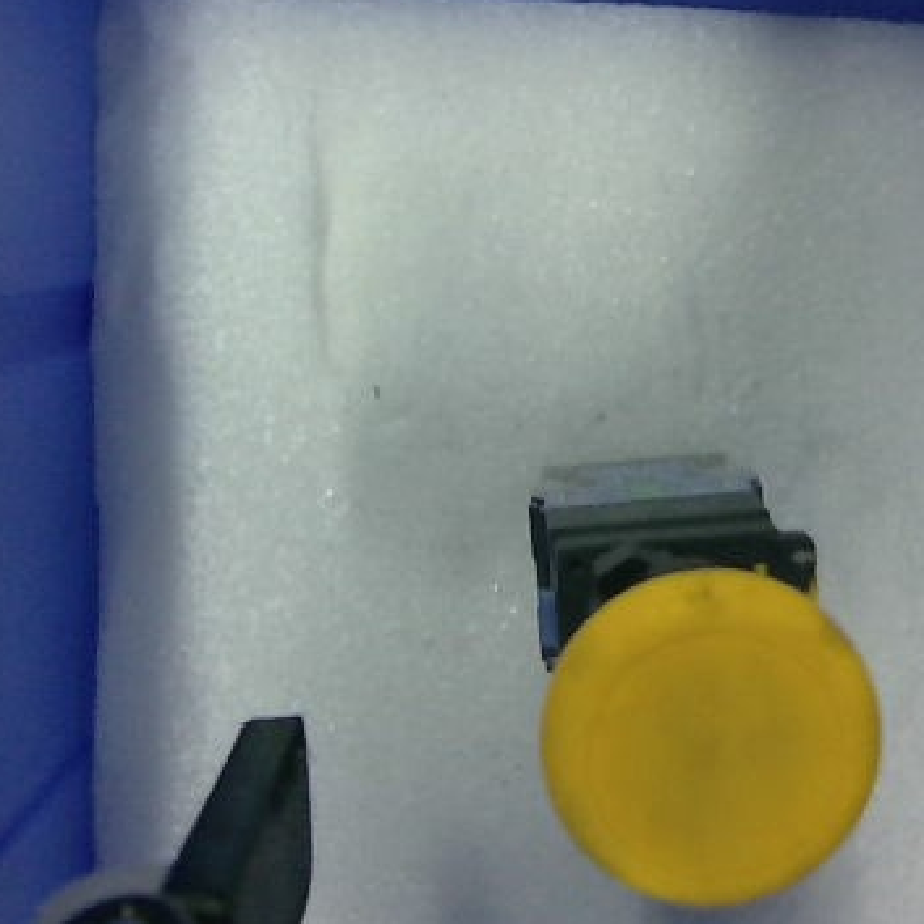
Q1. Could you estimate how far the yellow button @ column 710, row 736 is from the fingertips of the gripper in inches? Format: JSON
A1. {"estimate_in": 1.0}

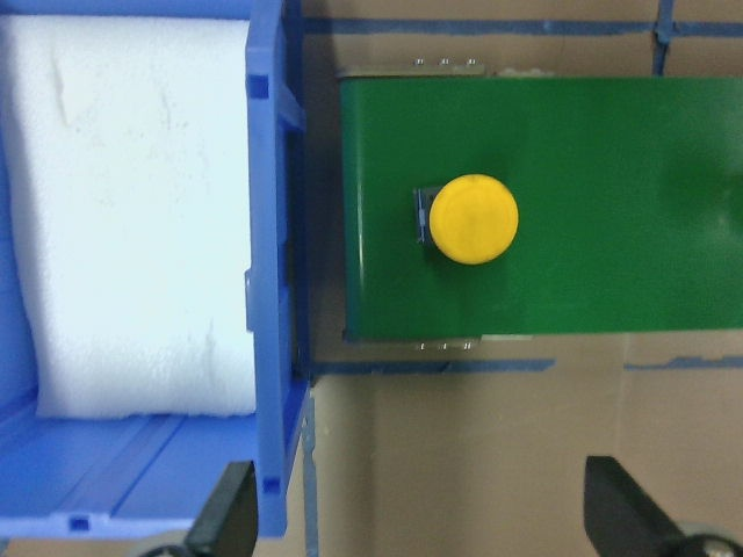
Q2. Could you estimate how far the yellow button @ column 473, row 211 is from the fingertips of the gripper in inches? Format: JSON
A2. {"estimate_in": 5.7}

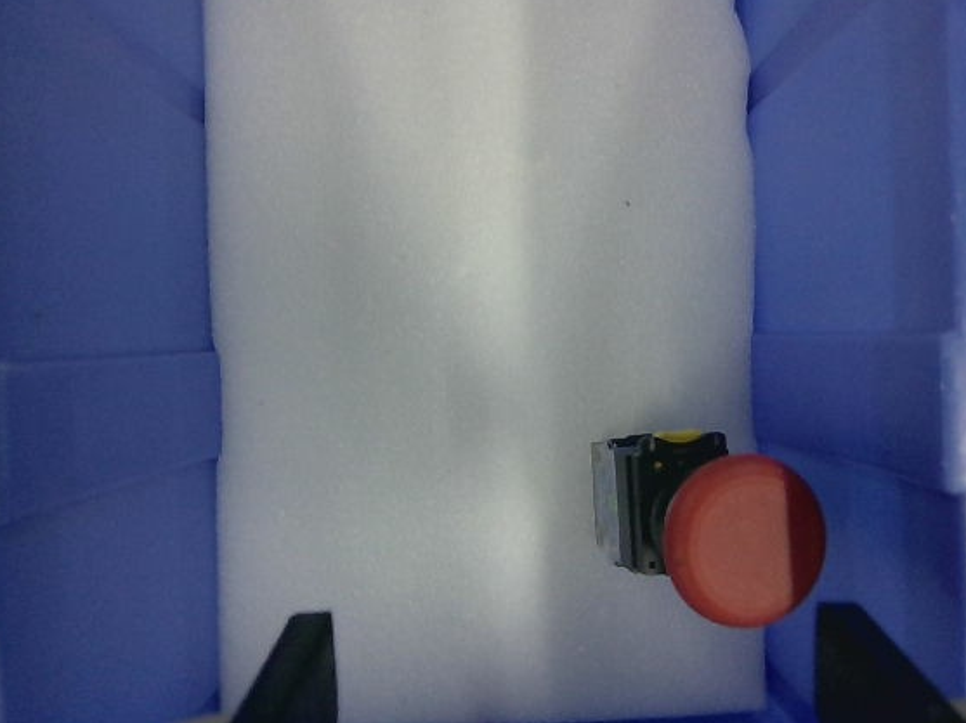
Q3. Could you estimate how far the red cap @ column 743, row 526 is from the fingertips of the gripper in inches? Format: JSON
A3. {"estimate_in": 2.0}

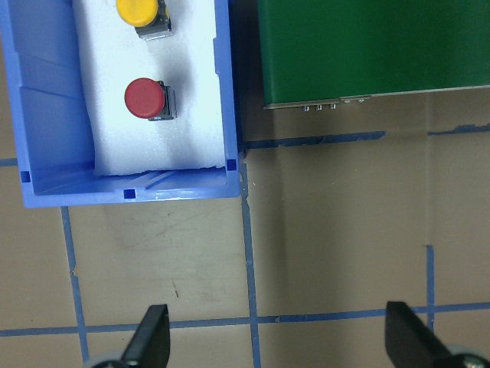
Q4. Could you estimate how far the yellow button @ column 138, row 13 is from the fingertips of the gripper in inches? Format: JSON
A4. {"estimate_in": 11.8}

